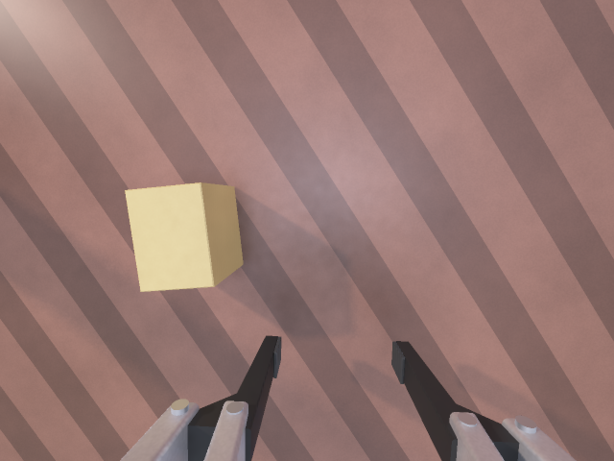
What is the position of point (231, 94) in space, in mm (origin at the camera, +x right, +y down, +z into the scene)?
(-37, -67, 145)

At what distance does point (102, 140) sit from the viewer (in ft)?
0.501

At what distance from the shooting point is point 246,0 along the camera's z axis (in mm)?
139

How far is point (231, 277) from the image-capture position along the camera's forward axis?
0.156m

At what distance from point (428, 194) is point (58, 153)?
19.4 centimetres

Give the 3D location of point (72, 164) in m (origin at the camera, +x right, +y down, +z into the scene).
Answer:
(-0.125, -0.035, 0.155)

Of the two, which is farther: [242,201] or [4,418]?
[4,418]

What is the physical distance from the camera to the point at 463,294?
0.147 metres

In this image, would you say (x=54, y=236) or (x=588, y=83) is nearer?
(x=588, y=83)

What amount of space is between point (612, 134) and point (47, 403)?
1.087 ft

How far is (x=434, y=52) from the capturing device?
0.136 m

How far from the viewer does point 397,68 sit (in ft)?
0.452

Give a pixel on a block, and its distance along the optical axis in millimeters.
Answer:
(184,235), 113 millimeters

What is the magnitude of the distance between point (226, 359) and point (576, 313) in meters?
0.181

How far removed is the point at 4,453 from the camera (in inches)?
7.07

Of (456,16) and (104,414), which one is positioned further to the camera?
(104,414)

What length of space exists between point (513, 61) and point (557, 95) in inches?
1.00

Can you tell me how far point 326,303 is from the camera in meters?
0.153
